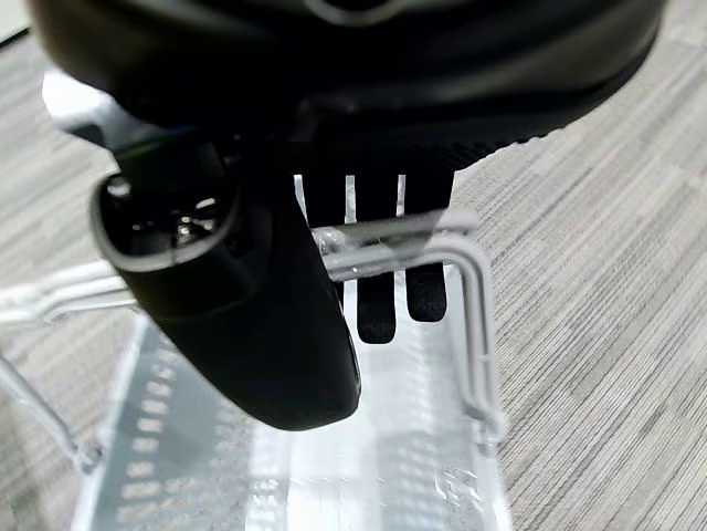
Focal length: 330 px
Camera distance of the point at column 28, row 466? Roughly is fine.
64 cm.
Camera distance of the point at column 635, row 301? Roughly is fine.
59 cm.
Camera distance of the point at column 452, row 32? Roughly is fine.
4 cm.
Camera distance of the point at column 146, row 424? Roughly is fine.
25 cm.
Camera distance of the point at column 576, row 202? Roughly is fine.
72 cm.
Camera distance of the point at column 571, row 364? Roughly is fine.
56 cm.
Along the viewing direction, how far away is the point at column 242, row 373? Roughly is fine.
7 cm.
